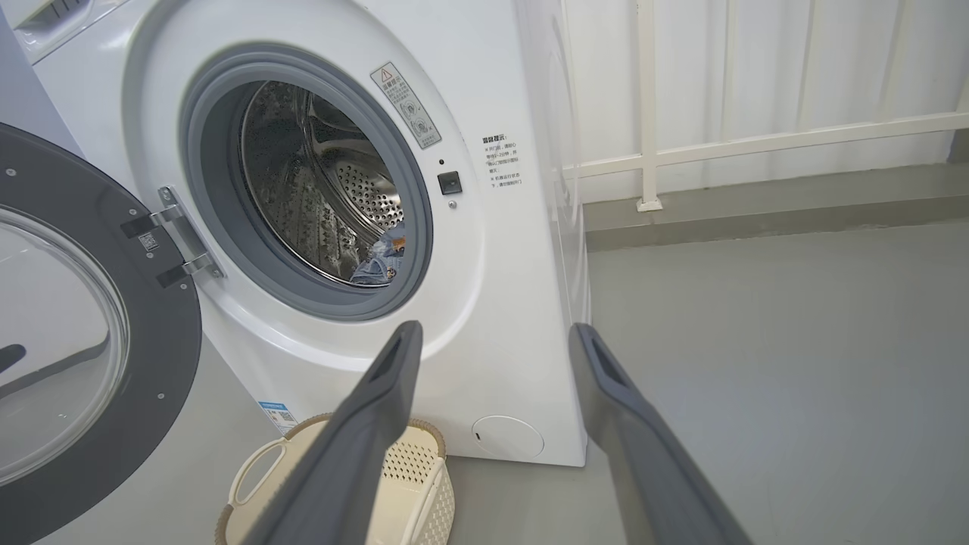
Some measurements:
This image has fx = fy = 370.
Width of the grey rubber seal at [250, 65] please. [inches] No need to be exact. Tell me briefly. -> Around 13 inches, I'd say.
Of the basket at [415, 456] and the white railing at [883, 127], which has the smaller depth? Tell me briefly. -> The basket.
